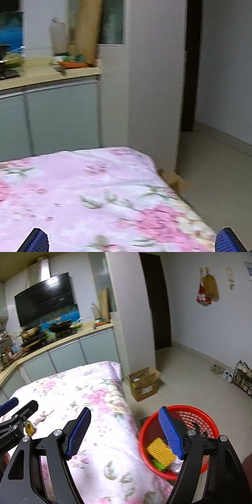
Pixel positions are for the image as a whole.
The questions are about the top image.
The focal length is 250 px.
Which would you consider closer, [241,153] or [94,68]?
[94,68]

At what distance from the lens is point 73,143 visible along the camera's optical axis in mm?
1304

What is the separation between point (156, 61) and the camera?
1086 mm

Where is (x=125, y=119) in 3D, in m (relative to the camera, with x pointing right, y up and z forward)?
(-0.001, 0.030, 1.120)

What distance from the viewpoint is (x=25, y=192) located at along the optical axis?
39.7 centimetres

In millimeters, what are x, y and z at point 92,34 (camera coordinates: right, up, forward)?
(-168, 465, 1197)

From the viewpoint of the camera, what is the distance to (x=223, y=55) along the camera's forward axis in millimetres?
2172

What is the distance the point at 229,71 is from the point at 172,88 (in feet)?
4.169

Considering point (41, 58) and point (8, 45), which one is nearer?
point (8, 45)

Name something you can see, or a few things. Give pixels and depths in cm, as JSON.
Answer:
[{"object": "pink floral tablecloth", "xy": [48, 206], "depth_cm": 36.7}]

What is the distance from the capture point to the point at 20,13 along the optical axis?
4.654 feet

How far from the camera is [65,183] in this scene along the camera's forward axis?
16.79 inches

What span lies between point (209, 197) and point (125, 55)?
3.366 ft

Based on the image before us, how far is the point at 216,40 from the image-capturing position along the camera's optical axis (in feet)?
7.180

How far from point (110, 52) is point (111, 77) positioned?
116 millimetres

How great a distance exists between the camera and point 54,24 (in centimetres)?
153.5

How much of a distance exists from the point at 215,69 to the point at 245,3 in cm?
72.3
